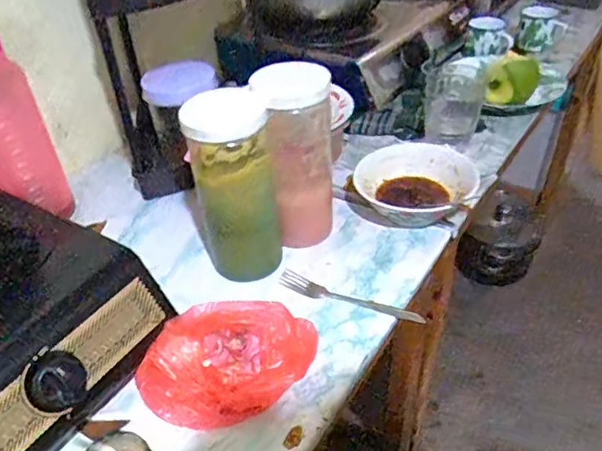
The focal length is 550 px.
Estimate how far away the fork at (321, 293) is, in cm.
63.8
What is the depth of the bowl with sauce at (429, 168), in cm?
74.9
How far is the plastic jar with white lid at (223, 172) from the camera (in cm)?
64.4
